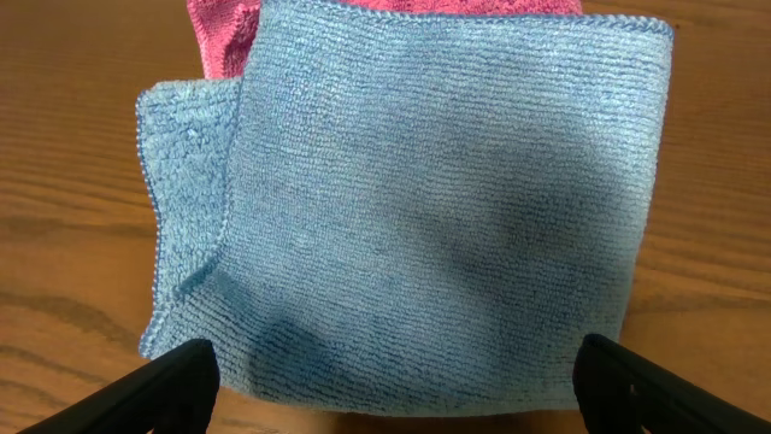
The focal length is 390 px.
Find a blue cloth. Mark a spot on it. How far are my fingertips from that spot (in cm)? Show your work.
Where the fingertips would meet: pixel (383, 356), depth ≈ 9.5 cm
Blue cloth: pixel (400, 182), depth ≈ 12.4 cm
Forward = object depth - fingertip depth = 12.4 - 9.5 = 2.9 cm
Right of the fingertips ≈ 0.5 cm
Down from the fingertips ≈ -4.5 cm
Straight-line distance = √(forward² + right² + down²) = √(2.9² + 0.5² + (-4.5)²) = 5.4 cm
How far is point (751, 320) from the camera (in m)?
0.170
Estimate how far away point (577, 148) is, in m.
0.113
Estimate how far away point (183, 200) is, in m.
0.142
